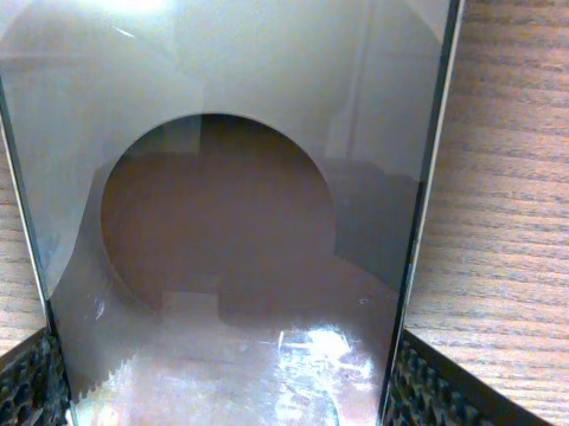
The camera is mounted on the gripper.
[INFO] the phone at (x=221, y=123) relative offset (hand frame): left: 0.002m, then up: 0.056m, then forward: 0.001m
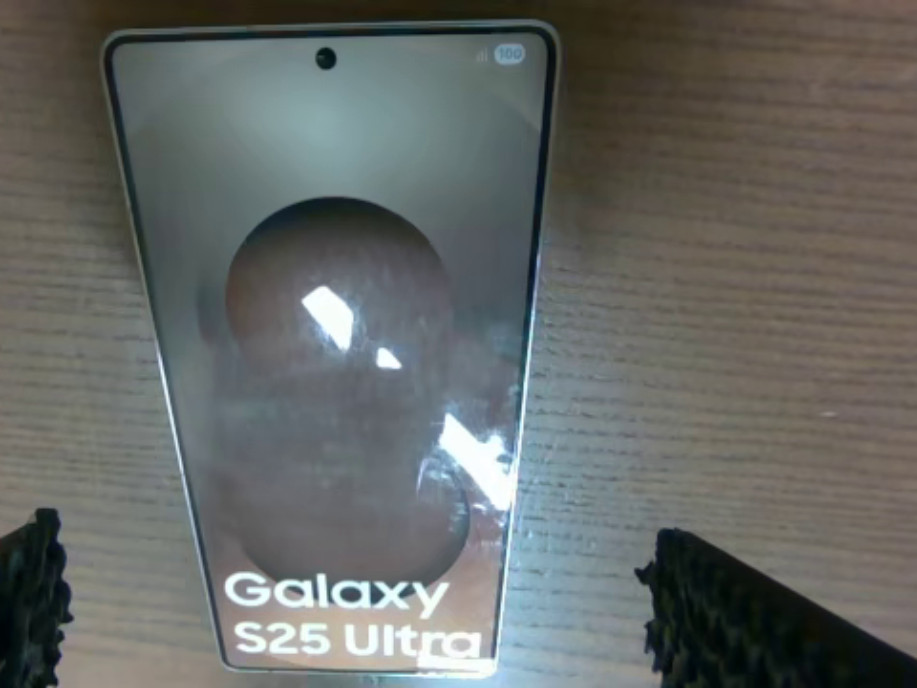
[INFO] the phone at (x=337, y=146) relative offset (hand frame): left: 0.006m, then up: 0.056m, then forward: 0.040m
